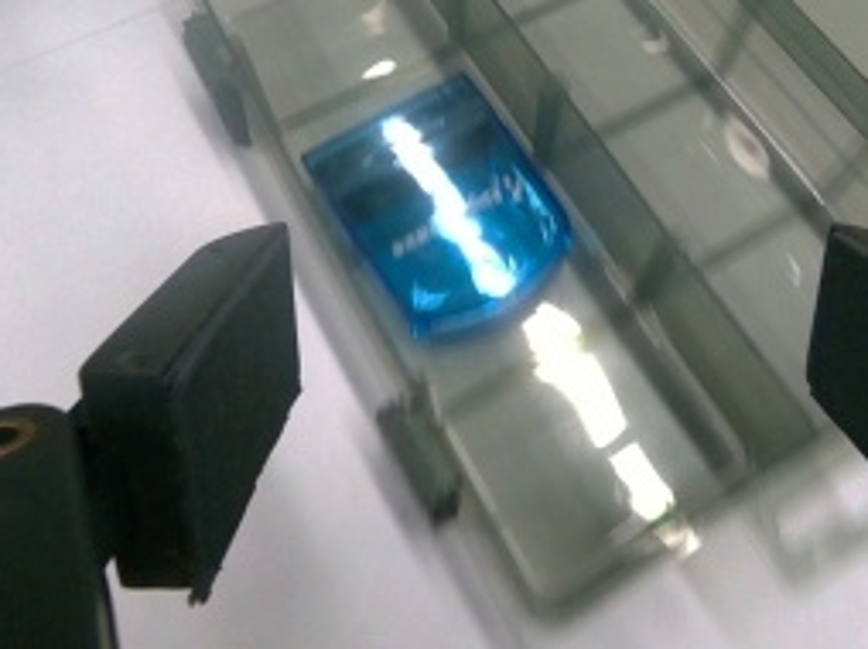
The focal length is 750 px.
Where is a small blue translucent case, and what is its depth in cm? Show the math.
Pixel: (428, 179)
Edges: (367, 257), (525, 156)
Apparent size = √((525 − 367)² + (257 − 156)²) = 188 px
True size ≈ 5.1 cm
Distance = focal length × true size ÷ apparent size = 750 × 5.1 ÷ 188 = 20.3 cm
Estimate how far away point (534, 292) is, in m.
0.197
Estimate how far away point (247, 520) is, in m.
0.175
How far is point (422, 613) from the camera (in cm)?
16.8
